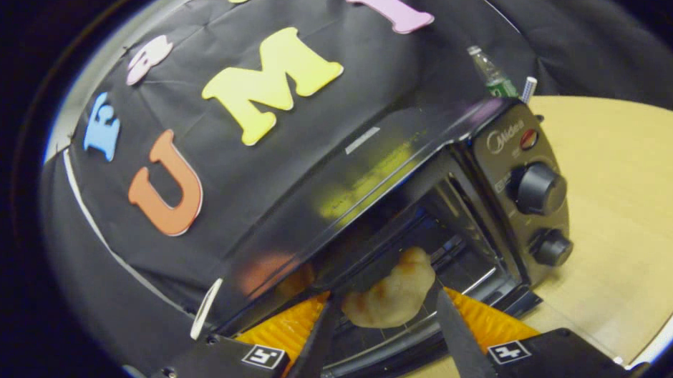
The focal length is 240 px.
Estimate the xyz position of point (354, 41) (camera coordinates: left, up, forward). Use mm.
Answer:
(-24, 496, 540)

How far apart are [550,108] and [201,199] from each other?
91.9 cm

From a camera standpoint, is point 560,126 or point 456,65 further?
point 456,65

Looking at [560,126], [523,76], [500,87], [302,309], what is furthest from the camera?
[523,76]

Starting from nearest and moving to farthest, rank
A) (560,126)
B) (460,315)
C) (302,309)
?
(460,315) → (302,309) → (560,126)

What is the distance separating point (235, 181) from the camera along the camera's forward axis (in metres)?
0.59

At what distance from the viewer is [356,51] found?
546 mm

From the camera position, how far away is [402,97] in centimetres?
55.7

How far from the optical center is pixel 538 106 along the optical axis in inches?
13.19

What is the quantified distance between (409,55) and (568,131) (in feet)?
1.60

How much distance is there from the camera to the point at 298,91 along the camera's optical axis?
0.57 m

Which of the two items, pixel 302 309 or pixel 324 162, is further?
pixel 324 162

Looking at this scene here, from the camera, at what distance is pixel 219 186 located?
0.59 meters

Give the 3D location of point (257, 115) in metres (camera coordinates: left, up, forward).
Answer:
(0.226, 0.230, 0.580)

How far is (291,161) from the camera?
59.0 cm

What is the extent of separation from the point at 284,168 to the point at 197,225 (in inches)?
13.68

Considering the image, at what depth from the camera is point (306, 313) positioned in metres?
0.10

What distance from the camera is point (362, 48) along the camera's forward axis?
543 mm

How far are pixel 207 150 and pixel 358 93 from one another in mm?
454

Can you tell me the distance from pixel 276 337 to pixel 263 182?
55.2 cm

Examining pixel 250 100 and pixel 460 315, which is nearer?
pixel 460 315

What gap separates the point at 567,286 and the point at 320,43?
0.79 meters

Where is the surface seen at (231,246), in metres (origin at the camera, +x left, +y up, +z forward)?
(0.324, -0.184, 0.622)
